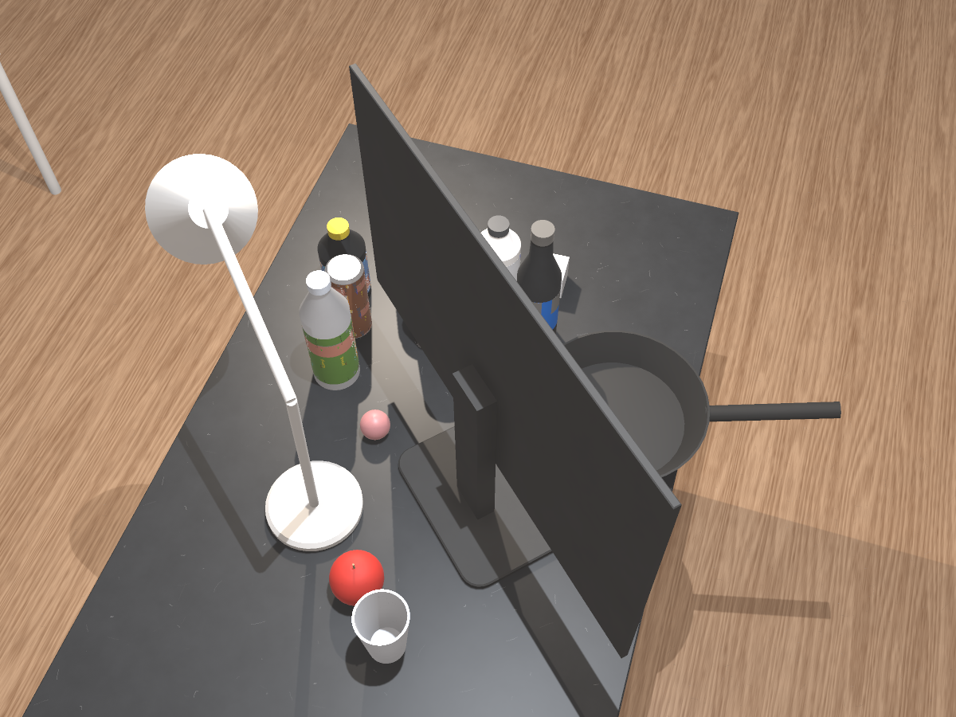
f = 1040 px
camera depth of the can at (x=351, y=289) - 4.6 feet
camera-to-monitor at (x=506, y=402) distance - 3.6 feet
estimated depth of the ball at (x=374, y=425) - 4.5 feet
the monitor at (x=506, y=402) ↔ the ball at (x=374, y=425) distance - 1.1 feet
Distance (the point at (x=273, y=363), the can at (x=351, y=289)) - 1.3 feet
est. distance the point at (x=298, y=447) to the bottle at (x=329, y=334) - 0.8 feet
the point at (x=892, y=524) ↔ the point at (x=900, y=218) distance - 2.9 feet
